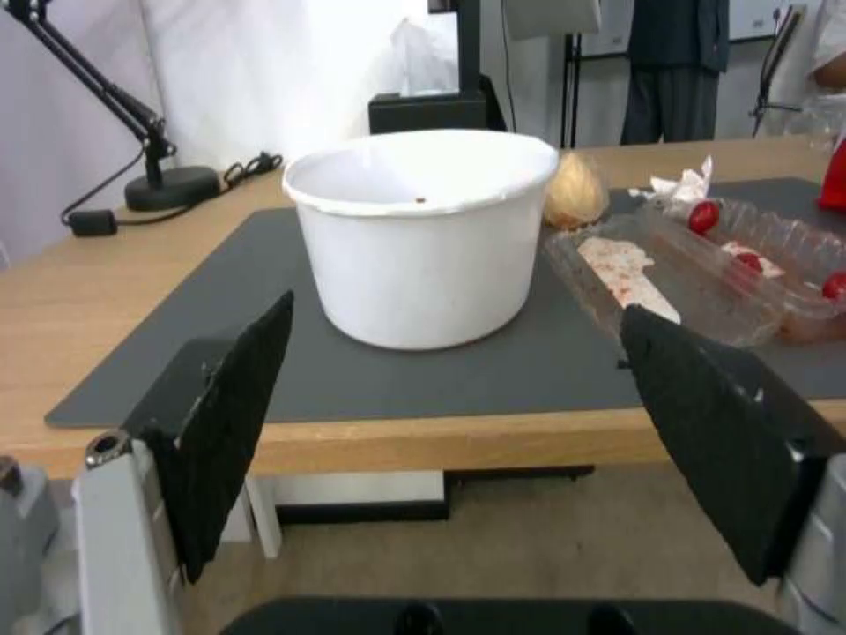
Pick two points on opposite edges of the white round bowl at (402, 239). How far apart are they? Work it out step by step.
Real size ≈ 17.7 cm
Opposite edges: (304, 239), (537, 239)
Size in the image = 537 − 304 = 233 px
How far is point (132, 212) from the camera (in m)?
0.669
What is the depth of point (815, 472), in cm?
7.0
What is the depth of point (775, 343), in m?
0.300
